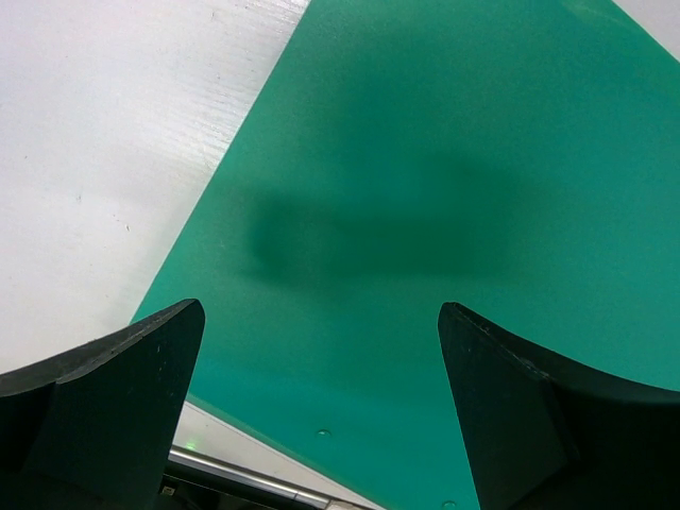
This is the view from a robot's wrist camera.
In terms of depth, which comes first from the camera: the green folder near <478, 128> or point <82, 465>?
point <82, 465>
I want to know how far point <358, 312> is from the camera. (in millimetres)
197
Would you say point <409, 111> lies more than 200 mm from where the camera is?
No
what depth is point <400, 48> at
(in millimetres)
149
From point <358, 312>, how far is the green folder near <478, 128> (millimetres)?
95
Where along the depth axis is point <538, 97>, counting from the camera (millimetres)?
151
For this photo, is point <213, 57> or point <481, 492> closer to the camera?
point <481, 492>
